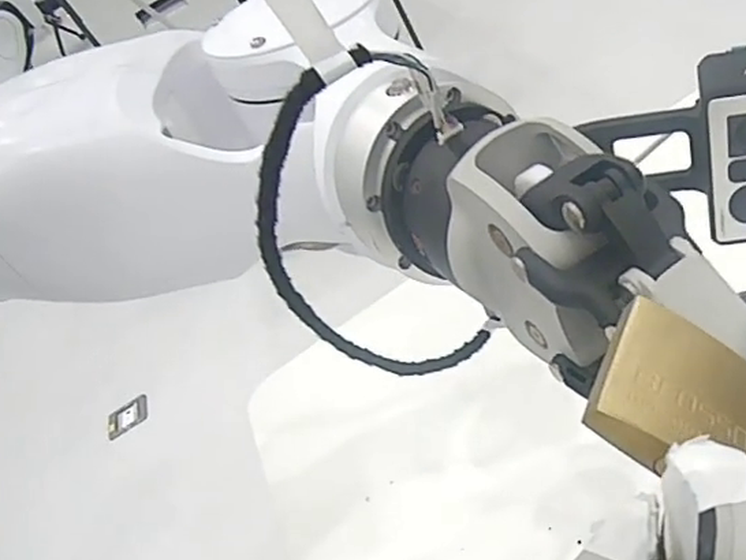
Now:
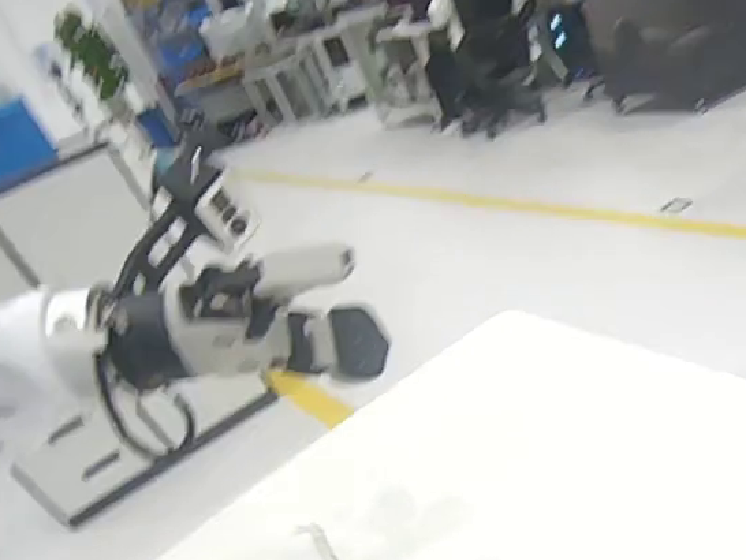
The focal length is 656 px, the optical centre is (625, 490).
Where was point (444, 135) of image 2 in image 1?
out of view
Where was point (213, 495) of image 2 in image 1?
hidden
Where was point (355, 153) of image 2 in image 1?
out of view
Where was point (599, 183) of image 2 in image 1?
out of view
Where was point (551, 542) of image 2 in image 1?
out of view
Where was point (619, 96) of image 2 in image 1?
out of view
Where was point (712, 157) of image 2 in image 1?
out of view
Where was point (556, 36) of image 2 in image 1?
out of view
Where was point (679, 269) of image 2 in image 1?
out of view
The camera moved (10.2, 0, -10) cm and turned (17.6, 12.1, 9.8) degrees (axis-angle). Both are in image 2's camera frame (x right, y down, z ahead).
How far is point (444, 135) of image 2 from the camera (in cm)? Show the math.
Same point in image 1: out of view, so can't triangulate
Depth by eye ≈ 541.7 cm
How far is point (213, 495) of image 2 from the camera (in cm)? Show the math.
Same point in image 1: hidden, so can't triangulate
Depth by eye ≈ 228.5 cm
